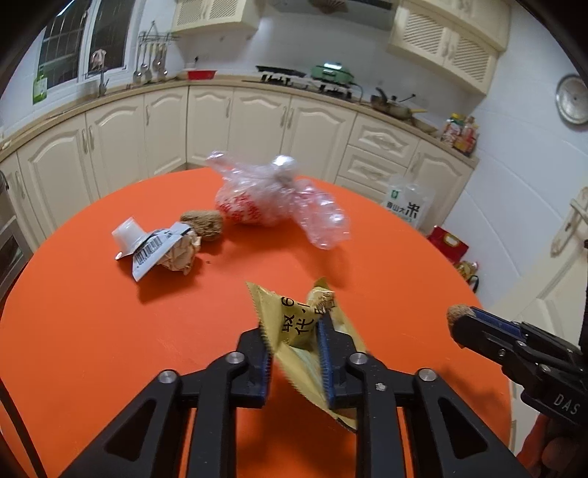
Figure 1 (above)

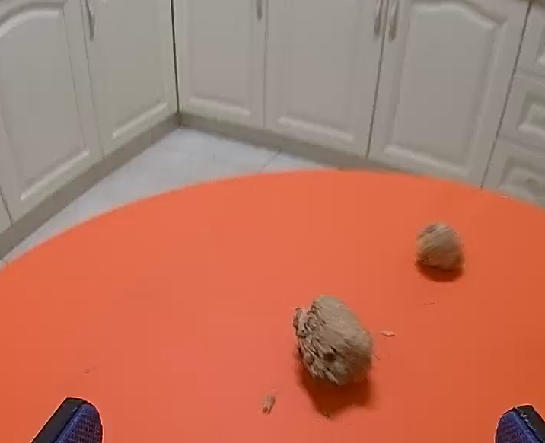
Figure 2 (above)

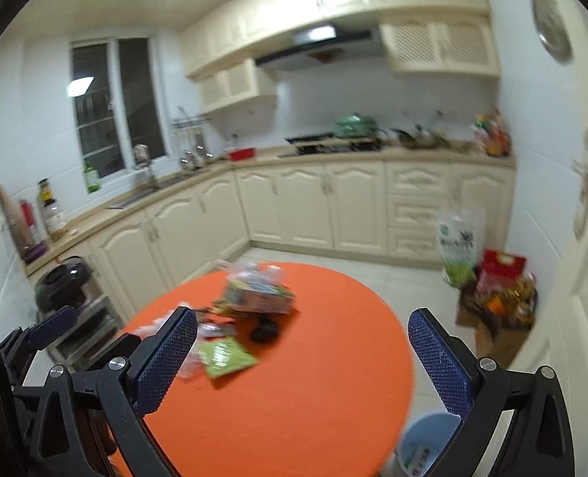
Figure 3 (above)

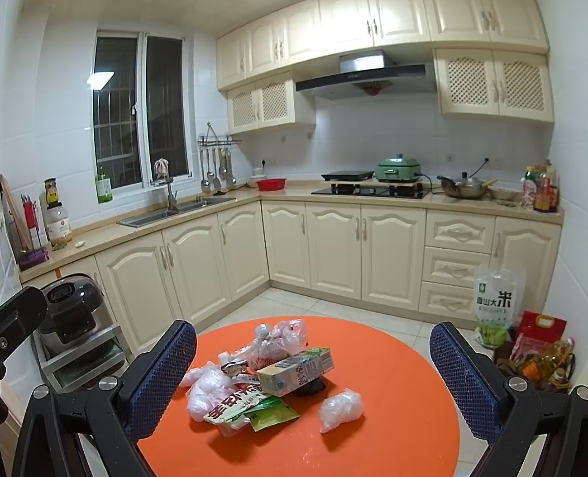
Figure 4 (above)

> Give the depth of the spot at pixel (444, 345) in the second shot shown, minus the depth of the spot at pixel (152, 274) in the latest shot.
-1.18 m.
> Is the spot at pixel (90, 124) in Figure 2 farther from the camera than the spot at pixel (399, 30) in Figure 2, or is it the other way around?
The spot at pixel (90, 124) in Figure 2.
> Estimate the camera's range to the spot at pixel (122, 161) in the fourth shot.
1.83 m.
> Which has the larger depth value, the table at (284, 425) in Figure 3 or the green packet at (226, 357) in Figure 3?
The green packet.
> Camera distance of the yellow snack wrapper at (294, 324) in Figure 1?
0.10 m.
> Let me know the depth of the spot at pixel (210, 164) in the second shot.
1.78 m.
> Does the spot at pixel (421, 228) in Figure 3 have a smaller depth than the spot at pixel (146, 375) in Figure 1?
No.
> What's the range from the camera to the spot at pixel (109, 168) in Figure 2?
1.70 m.
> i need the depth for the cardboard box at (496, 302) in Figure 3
0.80 m.
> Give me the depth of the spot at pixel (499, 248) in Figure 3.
1.22 m.
